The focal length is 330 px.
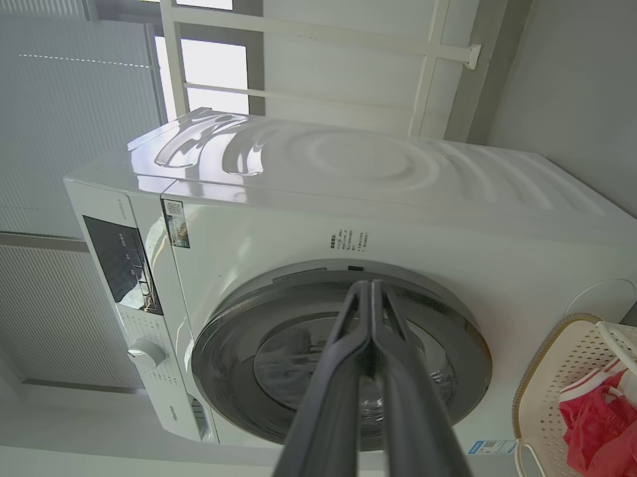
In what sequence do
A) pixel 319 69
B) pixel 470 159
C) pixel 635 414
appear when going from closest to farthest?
1. pixel 635 414
2. pixel 470 159
3. pixel 319 69

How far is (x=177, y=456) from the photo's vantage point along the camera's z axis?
200.0 centimetres

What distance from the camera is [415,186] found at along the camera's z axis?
47.9 centimetres

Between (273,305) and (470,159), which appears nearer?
(273,305)

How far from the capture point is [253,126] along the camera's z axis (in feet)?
2.252

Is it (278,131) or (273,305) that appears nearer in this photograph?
(273,305)

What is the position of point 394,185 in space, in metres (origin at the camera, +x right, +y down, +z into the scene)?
(0.113, -0.080, 0.479)

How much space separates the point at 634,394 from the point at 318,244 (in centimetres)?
47.9

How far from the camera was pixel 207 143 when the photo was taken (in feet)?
1.863

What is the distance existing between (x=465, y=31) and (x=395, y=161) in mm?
821

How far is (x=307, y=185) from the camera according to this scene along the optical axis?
45.5 centimetres

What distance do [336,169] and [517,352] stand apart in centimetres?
41.8

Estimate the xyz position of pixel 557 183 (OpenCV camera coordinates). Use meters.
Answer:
(0.430, -0.099, 0.535)

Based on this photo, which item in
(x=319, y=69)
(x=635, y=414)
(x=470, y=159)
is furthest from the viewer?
(x=319, y=69)

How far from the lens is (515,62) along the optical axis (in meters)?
0.937

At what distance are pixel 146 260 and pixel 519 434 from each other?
2.138ft

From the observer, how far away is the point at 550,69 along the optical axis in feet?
2.508

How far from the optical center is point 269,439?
63.3 cm

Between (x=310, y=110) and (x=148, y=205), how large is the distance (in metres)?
0.929

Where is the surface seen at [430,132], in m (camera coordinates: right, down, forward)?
(0.419, -0.401, 1.177)

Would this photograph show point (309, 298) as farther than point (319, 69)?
No

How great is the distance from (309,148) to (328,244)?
252 mm

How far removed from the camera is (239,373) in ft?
1.767
